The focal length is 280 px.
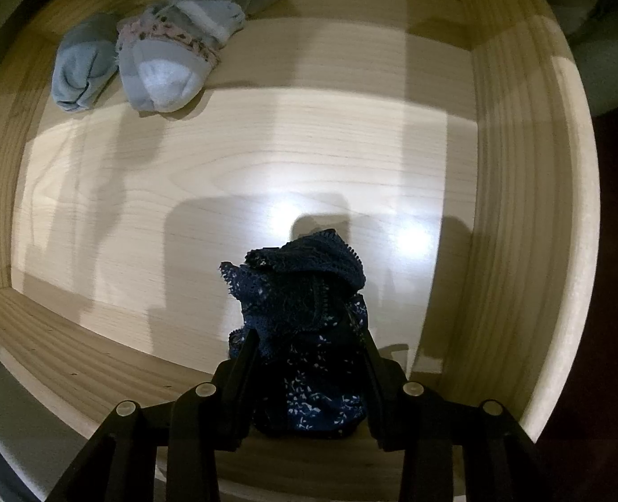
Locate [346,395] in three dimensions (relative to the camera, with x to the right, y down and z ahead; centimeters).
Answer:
(1.5, 5.7, 9.9)

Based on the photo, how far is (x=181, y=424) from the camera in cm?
5.8

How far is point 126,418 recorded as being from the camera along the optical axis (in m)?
0.06

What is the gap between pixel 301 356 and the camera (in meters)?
0.10

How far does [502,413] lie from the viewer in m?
0.06

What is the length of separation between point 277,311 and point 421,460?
72 millimetres

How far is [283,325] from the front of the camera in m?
0.10

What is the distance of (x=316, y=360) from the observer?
4.01 inches

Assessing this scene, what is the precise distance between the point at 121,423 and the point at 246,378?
0.05m

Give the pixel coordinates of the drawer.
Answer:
(533,214)

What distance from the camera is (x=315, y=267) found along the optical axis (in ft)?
0.35

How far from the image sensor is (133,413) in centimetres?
6.0

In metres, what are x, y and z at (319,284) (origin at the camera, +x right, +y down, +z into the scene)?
(0.004, 0.013, 0.107)
